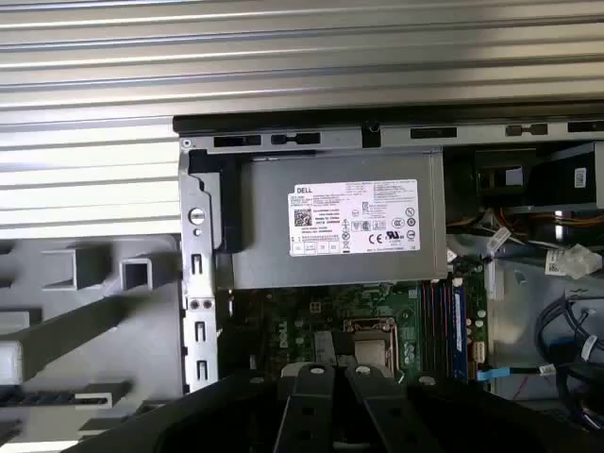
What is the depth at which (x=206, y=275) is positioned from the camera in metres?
0.208

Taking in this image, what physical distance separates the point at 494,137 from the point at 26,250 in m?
0.427

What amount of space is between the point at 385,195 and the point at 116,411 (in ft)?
1.147

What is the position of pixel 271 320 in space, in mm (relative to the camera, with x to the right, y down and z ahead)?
(-31, 88, 367)

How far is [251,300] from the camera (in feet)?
1.107

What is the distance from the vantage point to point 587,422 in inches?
12.69

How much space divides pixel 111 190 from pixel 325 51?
0.256m

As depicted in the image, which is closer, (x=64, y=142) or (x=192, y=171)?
(x=192, y=171)

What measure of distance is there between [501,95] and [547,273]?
0.192 m

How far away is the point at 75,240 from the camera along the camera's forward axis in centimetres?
37.6

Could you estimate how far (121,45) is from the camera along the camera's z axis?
0.372 metres

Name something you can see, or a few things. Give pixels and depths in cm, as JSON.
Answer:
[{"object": "motherboard", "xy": [282, 311], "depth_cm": 36.7}, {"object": "processor", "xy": [373, 341], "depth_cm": 36.4}, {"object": "ram", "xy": [459, 325], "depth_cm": 34.5}]

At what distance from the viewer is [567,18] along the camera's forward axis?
1.194ft

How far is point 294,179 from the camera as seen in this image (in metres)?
0.222

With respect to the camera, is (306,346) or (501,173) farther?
(306,346)

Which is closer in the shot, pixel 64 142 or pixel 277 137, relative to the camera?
pixel 277 137

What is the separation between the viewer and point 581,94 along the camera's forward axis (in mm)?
367

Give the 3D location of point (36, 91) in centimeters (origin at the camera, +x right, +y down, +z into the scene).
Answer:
(-27.1, -14.2, 37.5)
